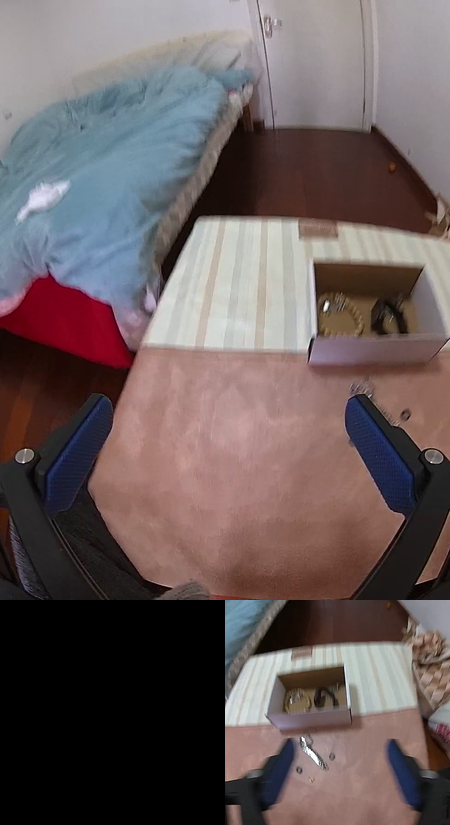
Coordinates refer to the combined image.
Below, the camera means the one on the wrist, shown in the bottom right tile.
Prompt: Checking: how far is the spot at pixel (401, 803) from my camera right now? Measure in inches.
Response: about 10.5in

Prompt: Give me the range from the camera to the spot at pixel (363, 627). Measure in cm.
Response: about 129.2cm

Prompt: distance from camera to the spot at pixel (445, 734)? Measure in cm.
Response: about 57.7cm

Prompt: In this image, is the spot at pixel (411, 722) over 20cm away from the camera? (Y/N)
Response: Y

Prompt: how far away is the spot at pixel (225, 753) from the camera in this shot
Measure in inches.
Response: about 14.5in

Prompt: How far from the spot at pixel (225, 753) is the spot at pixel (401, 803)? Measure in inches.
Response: about 17.6in

